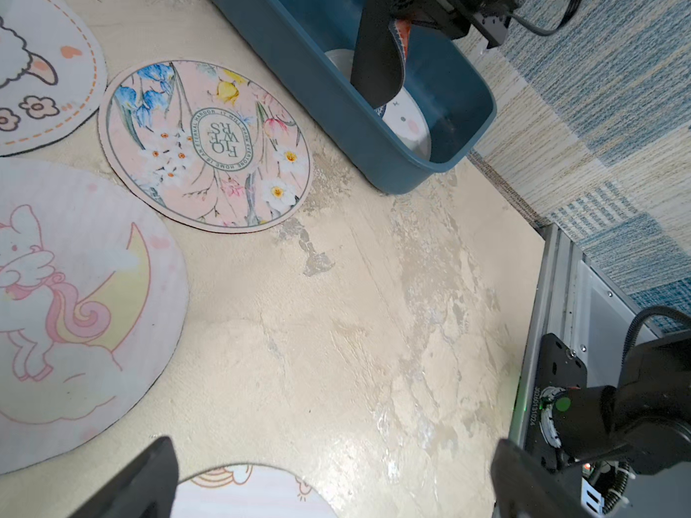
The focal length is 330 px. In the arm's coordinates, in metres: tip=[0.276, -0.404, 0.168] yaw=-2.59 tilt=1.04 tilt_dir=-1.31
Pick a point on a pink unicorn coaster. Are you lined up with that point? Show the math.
Pink unicorn coaster: at (36, 271)
Going straight down, the gripper lands at: (242, 460)
Offset right in the image ≈ -0.135 m
Offset up in the image ≈ 0.093 m
Image right, in the arm's axes = (cos(yaw), sin(yaw)) = (cos(-2.59), sin(-2.59)) = (-0.852, -0.524)
Image up, in the arm's axes = (-sin(yaw), cos(yaw)) = (0.524, -0.852)
Move = offset right × image right + offset up × image up = -0.135 × (-0.852, -0.524) + 0.093 × (0.524, -0.852) = (0.164, -0.008) m
New position = tip + move = (0.276, -0.404) + (0.164, -0.008) = (0.440, -0.412) m
Length of the move = √(0.164² + (-0.008)²) = 0.164 m
Lined up (within 0.02 m)? 0.164 ≥ 0.02, so no
